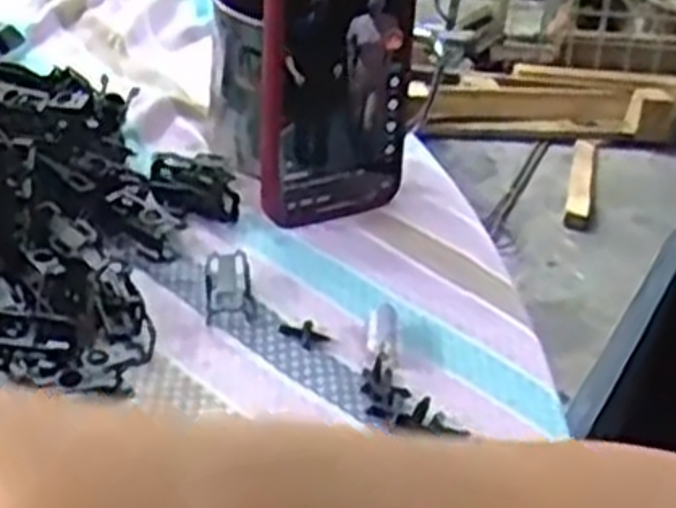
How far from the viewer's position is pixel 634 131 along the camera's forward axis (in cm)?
259.3

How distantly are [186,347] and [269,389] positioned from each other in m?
0.040

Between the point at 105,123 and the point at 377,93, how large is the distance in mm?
136

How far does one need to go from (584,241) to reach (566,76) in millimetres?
683

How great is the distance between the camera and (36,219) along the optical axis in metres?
0.468

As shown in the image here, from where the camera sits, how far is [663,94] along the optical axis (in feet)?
9.072

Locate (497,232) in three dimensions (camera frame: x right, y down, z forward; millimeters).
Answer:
(322, -45, 2257)

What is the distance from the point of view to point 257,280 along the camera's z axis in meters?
0.486

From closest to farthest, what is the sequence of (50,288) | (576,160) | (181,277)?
(50,288) < (181,277) < (576,160)

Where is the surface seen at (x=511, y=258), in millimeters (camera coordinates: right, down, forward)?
(334, 7, 2148)

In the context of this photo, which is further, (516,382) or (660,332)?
(660,332)

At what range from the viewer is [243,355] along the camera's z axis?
1.470ft

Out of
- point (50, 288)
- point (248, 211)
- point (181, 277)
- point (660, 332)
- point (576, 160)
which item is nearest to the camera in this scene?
point (50, 288)

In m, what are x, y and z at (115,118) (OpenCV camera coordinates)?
(-0.112, -0.068, 0.553)

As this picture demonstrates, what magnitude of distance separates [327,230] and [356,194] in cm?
3.1

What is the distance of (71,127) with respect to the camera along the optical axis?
0.506 meters

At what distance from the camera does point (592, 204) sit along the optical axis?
2.409m

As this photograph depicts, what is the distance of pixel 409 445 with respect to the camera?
0.291 m

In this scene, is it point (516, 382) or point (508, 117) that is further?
point (508, 117)

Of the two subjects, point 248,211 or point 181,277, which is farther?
point 248,211

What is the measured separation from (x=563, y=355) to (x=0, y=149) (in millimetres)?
1477

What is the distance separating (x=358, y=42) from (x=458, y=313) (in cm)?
13.4

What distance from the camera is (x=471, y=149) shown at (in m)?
2.608
